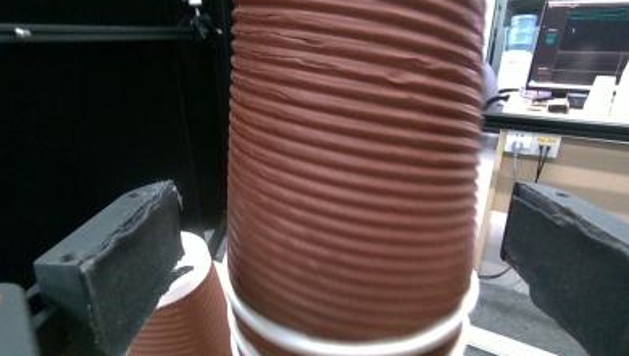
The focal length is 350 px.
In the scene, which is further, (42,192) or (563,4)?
(563,4)

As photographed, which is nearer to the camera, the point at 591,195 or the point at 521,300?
the point at 591,195

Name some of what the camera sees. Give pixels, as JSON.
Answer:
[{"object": "top brown cup", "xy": [354, 166]}]

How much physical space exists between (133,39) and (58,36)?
0.201 meters

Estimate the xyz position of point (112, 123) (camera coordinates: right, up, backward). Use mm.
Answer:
(-605, 164, -1038)

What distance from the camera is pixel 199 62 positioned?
128.4cm

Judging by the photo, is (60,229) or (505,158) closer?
(60,229)

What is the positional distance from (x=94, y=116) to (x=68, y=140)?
97 mm

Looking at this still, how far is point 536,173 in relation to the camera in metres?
1.333

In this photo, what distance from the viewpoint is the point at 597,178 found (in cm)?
124.7

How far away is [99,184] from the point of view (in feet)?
3.420

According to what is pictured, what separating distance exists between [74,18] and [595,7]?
1.825 m

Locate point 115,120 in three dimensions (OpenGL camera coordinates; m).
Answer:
(-0.598, 0.175, -1.042)

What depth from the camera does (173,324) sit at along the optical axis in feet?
0.550

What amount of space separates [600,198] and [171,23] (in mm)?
1626

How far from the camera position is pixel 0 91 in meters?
0.788

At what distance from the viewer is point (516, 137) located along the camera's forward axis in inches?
52.34

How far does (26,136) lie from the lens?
0.850 metres
